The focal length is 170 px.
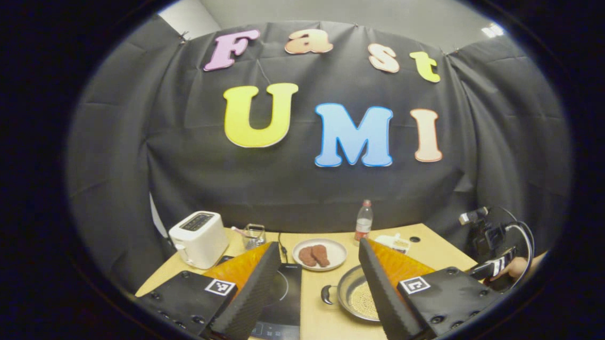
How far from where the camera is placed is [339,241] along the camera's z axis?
0.70m

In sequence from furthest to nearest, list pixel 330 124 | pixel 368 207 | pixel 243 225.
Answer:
pixel 243 225 > pixel 330 124 > pixel 368 207

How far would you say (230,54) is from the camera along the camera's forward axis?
2.349 ft

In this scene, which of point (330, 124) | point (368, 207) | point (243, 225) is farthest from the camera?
point (243, 225)

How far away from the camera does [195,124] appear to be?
0.72m

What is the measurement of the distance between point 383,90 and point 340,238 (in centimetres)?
86.0

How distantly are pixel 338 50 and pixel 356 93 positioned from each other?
324 mm

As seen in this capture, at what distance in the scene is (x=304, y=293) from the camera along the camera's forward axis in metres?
0.39

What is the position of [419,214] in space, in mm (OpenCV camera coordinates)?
(631, 280, 741)

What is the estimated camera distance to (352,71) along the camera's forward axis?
0.70m

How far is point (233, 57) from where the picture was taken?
71.5cm

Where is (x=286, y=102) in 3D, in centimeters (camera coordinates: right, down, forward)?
(-7.9, -34.2, 71.0)

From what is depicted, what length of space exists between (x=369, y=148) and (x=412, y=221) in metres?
0.52

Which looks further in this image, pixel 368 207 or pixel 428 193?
pixel 428 193

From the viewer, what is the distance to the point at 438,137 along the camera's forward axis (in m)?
0.70

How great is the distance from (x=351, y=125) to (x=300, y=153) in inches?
10.60

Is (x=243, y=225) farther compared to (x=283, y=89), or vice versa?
(x=243, y=225)

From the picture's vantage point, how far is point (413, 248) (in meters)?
0.54

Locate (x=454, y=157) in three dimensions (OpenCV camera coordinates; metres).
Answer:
(0.886, -0.079, 0.699)

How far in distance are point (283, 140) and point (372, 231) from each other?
661mm

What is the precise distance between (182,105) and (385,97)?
109.7 cm

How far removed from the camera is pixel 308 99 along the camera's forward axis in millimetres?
718
